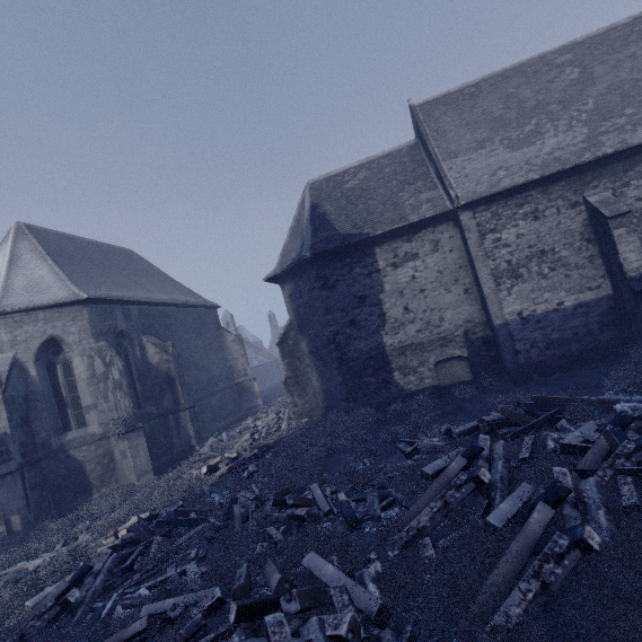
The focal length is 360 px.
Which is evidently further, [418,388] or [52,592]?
[418,388]

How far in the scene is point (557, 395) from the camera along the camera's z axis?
379 inches

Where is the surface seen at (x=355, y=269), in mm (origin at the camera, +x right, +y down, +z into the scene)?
(1485, -2184, 15058)

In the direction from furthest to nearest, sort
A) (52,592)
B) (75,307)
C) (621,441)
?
(75,307) > (52,592) > (621,441)

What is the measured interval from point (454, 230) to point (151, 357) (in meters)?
14.4

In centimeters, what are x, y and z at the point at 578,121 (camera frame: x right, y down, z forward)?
(984, -764, 1336)

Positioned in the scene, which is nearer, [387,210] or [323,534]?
[323,534]

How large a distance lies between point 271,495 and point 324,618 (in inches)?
196

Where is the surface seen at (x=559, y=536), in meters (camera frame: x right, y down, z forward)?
(2.65, 2.39, 3.98)

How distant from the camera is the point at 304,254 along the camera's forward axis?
15005mm

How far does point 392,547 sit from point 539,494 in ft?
7.43

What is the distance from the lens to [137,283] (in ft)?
62.8

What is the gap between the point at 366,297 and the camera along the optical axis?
14972 mm

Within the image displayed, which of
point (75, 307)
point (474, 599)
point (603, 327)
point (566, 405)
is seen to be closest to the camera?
point (474, 599)

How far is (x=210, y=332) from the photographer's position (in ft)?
74.5

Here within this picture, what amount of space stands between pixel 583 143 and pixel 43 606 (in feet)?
62.3

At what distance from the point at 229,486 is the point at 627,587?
28.3 feet

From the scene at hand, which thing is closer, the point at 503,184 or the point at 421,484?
the point at 421,484

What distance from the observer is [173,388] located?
54.8ft

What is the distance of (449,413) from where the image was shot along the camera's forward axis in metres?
12.0

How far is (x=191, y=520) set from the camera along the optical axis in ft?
28.0

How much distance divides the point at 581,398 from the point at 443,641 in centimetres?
718

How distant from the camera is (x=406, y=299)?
14580 millimetres
